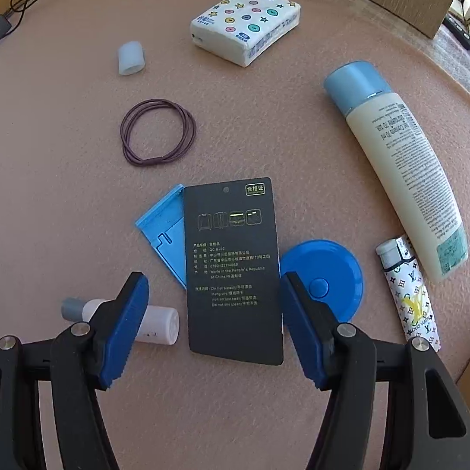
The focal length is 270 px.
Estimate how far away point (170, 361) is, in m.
0.133
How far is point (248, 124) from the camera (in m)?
0.162
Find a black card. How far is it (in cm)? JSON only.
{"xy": [231, 247], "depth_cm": 13.5}
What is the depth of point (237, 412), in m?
0.120
